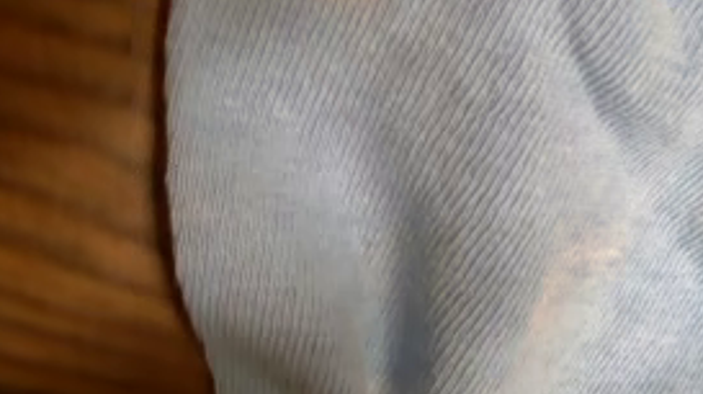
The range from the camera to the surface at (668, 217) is 4 in.
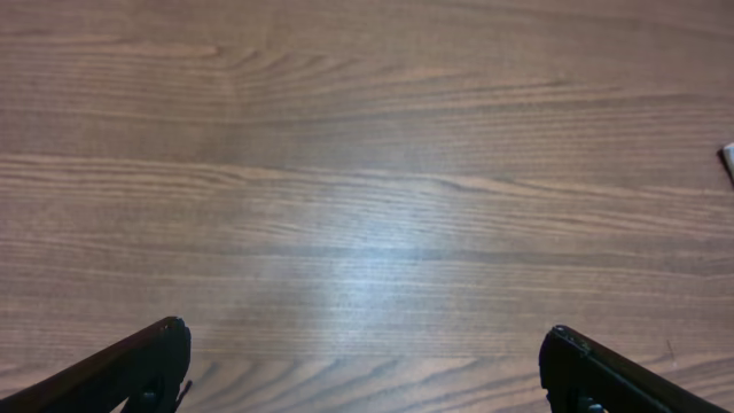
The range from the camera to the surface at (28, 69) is 13 in.
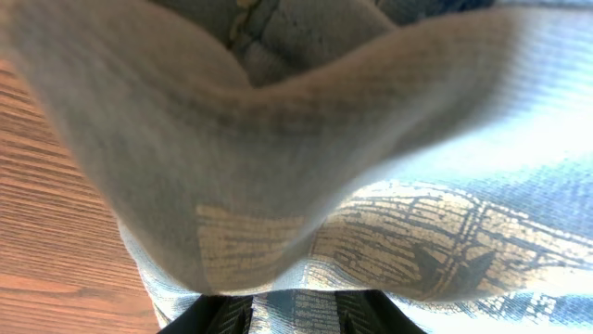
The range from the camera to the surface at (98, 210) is 4 in.
